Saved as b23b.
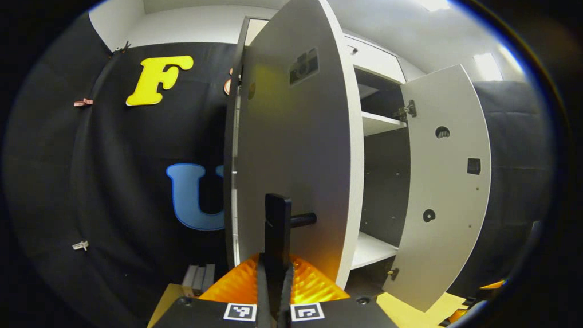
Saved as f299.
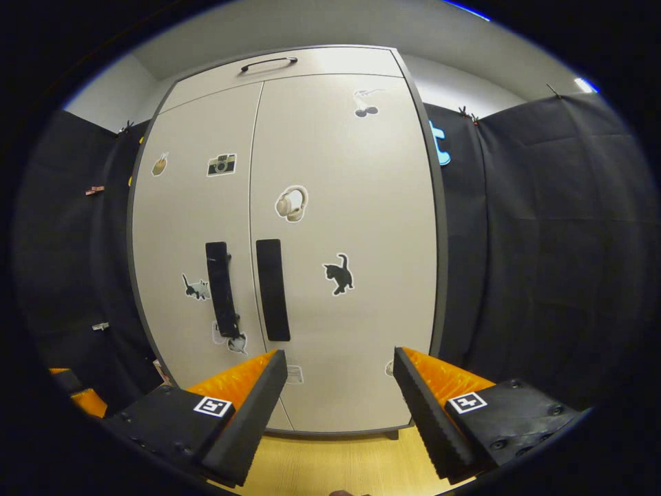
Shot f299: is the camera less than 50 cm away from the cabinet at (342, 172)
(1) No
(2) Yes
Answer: 2
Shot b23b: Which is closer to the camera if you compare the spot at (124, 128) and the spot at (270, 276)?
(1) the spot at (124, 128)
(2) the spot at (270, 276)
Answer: 2
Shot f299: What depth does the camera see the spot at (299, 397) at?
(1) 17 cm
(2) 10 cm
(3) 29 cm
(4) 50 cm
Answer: 3
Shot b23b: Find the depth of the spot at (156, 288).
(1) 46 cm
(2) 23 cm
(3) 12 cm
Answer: 1
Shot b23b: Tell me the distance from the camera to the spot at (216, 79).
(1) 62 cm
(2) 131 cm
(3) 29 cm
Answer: 1
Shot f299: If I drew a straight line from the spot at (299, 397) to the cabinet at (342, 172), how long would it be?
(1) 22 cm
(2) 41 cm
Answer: 2
